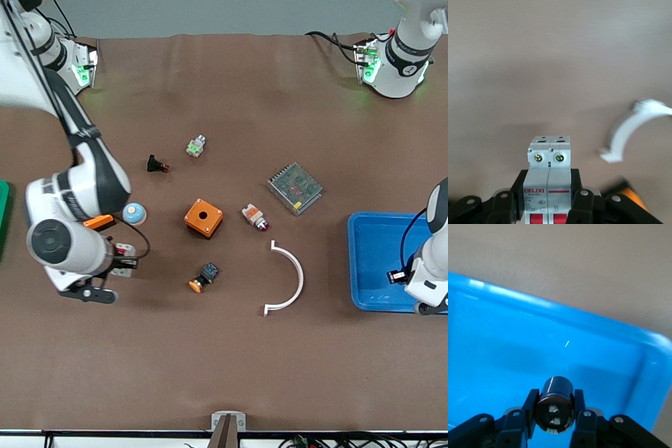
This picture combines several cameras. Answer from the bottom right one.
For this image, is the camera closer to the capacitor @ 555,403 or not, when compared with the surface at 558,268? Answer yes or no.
yes
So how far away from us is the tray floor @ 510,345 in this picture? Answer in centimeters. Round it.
25 cm
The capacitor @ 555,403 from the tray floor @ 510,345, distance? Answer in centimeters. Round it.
14 cm
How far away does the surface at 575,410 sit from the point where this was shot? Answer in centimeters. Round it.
13 cm
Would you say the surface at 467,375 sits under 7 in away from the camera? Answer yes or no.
no
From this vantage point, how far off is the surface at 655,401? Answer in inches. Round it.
8 in
